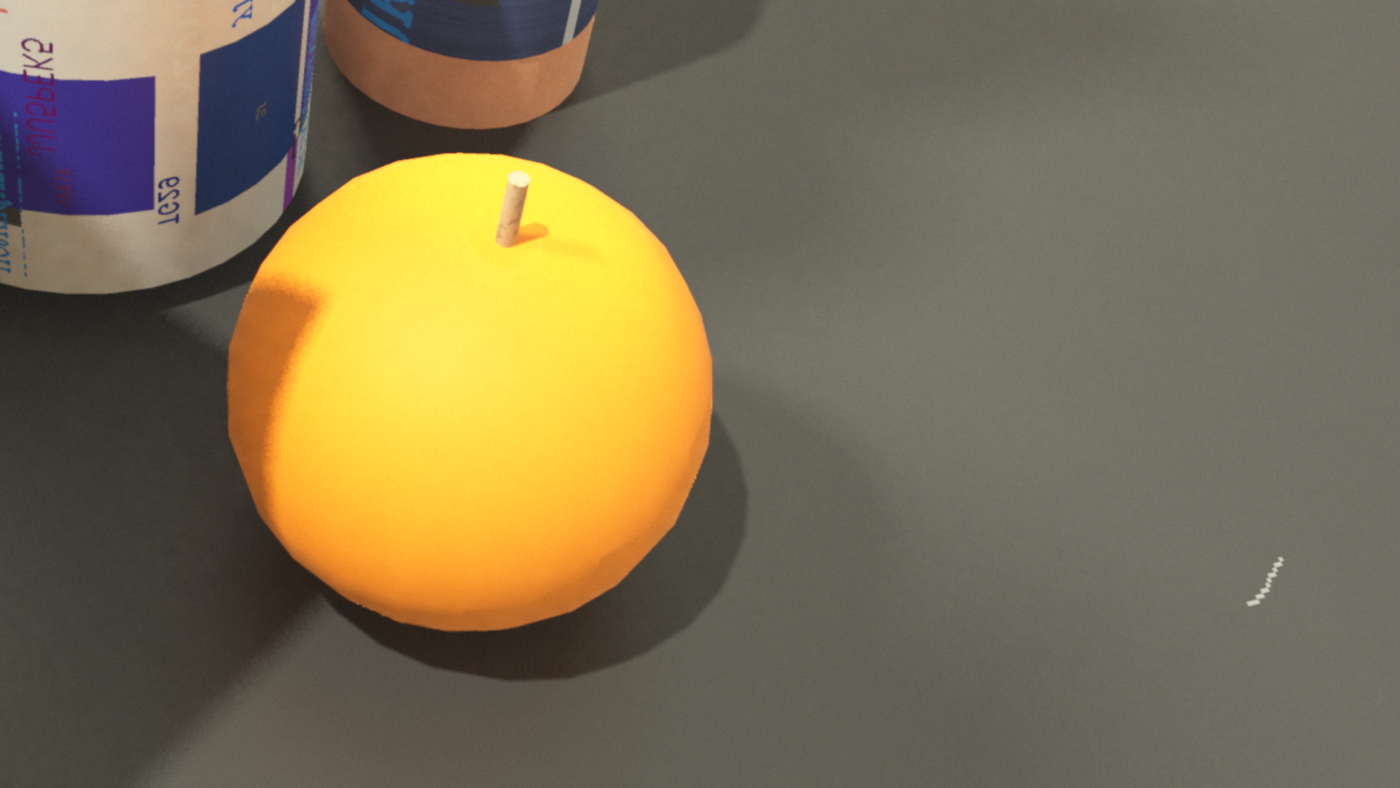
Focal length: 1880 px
distance from camera to the surface at [1192, 663]?
A: 11 inches B: 5 inches C: 3 inches D: 22 inches

A

distance from camera to the surface at [401, 184]?
A: 14 inches B: 9 inches

B

distance from camera to the surface at [310, 439]?
A: 4 inches B: 9 inches C: 2 inches D: 18 inches

B

distance from camera to the surface at [560, 5]?
A: 8 inches B: 12 inches C: 6 inches

B

distance from camera to the surface at [365, 203]?
A: 6 inches B: 9 inches

B

distance from camera to the surface at [154, 636]?
A: 10 inches B: 6 inches

A

how far apart the surface at [560, 5] and the surface at [1192, 663]
A: 48 inches B: 23 inches C: 11 inches D: 6 inches

D

Length of the straight line joining the surface at [154, 636] and the surface at [401, 184]? Round it.

3 inches

